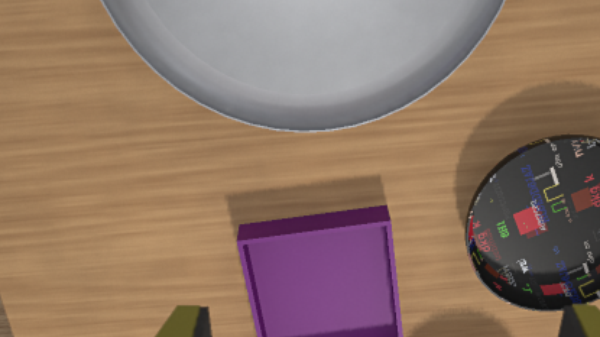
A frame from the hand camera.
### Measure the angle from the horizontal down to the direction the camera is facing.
68°

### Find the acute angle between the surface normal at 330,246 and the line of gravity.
0°

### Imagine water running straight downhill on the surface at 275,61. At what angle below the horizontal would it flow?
0°

